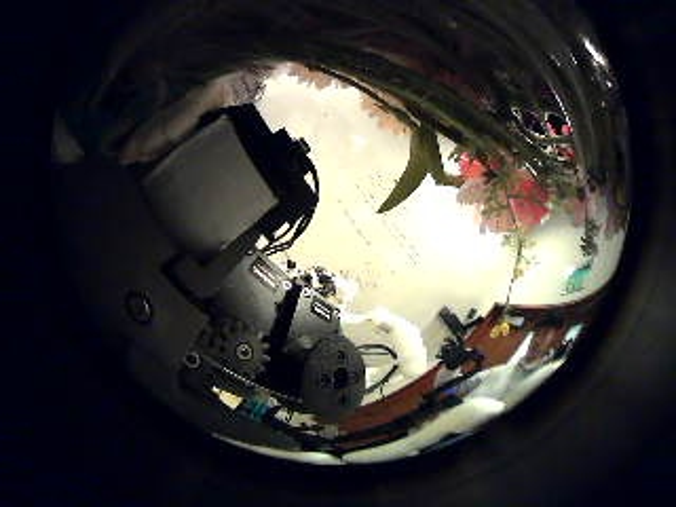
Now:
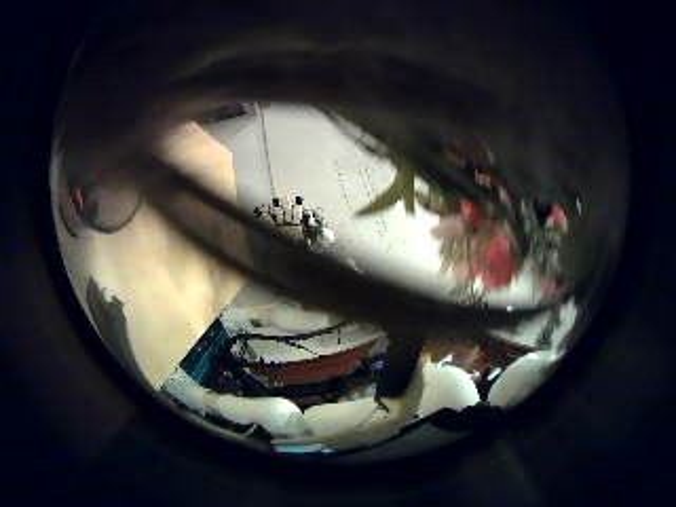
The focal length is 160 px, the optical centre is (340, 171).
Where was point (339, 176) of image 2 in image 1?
[345, 212]
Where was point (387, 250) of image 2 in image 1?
[424, 270]
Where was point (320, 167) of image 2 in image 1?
[323, 210]
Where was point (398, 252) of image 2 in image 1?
[436, 268]
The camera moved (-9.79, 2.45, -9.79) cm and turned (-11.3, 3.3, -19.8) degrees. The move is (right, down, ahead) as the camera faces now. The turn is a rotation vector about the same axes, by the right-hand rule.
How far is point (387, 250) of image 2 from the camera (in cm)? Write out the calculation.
Match in image 1: (424, 270)
Lens distortion: too large to triangulate
Depth ≈ 136.9 cm
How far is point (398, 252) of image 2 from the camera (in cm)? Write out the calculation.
Match in image 1: (436, 268)
Lens distortion: too large to triangulate
Depth ≈ 137.6 cm
